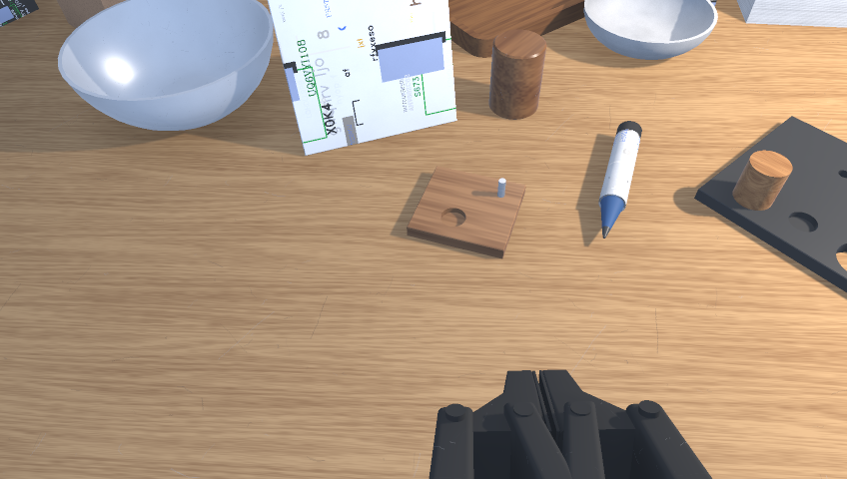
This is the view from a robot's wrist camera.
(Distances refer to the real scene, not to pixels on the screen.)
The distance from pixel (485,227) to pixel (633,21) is 13 inches.
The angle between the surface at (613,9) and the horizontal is 43 deg.
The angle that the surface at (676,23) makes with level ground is 36 deg.
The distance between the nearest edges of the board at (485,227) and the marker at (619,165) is 2 inches.
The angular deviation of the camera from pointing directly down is 41 deg.
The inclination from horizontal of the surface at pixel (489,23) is 0 deg.
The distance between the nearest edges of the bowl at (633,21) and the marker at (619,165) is 4 inches.
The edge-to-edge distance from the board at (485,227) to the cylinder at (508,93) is 3 inches.
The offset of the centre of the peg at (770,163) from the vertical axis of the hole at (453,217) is 8 inches.
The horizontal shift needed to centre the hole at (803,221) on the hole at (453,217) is 9 inches.
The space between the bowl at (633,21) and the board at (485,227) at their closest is 7 inches.
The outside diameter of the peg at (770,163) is 1 inch.
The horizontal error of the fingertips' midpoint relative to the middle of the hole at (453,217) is 9 inches.
